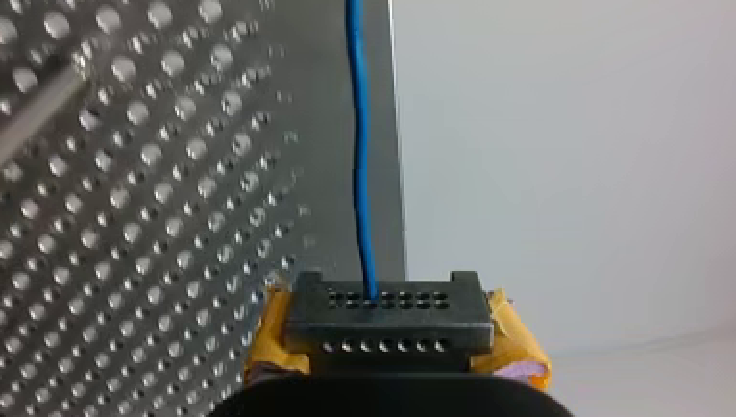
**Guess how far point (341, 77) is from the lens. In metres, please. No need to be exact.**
0.26 m

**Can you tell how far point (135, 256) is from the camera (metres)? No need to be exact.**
0.29 m

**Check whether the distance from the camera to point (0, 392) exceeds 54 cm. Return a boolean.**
false

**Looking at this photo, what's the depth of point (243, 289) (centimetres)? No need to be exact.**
31 cm

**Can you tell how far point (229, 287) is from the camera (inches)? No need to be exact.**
12 in

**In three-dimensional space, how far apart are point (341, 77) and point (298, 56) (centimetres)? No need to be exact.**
2 cm

